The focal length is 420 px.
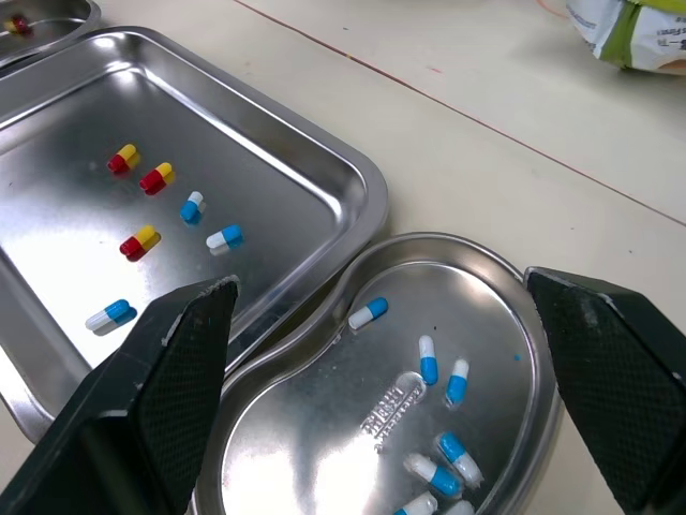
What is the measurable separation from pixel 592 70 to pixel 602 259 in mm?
183

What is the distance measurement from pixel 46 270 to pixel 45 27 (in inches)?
11.50

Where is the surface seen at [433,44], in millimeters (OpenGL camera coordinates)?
(75, 180, -348)

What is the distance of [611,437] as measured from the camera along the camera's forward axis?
7.2 centimetres

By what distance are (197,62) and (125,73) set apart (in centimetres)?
7.7

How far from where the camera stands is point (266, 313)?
0.193 metres

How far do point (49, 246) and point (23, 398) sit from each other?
10.8cm

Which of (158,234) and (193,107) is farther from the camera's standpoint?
(193,107)

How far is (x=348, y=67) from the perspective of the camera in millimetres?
333

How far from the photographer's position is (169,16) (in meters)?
0.389

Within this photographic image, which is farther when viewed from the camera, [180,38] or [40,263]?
[180,38]

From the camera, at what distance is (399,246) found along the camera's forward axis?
217 millimetres

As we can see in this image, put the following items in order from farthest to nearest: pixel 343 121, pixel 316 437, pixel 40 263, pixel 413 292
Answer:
pixel 343 121 > pixel 40 263 > pixel 413 292 > pixel 316 437

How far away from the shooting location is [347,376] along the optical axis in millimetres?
196

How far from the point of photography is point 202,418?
7.6 centimetres

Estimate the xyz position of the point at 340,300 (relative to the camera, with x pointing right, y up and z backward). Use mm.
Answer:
(-2, -21, -202)

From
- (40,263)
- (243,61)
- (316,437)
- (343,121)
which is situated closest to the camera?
(316,437)

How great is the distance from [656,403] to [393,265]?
0.527ft

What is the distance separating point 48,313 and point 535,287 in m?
0.238

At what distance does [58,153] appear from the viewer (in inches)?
11.50

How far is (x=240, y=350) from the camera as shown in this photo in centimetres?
18.2

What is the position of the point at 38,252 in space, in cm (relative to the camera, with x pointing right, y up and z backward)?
(-18.2, 0.3, -24.4)

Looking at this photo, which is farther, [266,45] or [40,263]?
[266,45]
